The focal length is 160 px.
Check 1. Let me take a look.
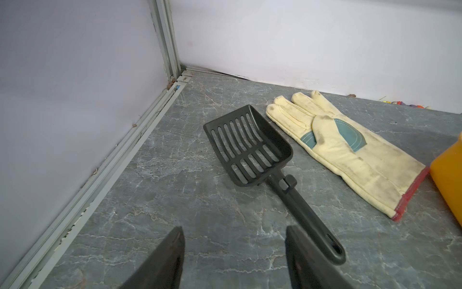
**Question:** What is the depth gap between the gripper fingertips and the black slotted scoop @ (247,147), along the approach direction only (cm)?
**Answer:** 17.0cm.

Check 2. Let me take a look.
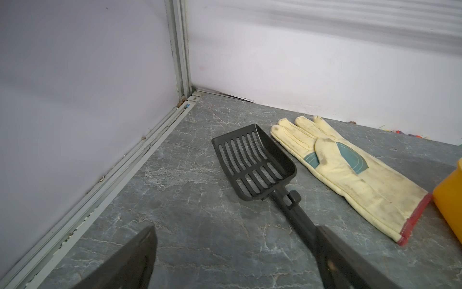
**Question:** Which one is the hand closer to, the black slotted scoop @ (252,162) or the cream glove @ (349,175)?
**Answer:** The black slotted scoop.

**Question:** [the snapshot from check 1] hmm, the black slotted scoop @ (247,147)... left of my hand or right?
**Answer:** Right.

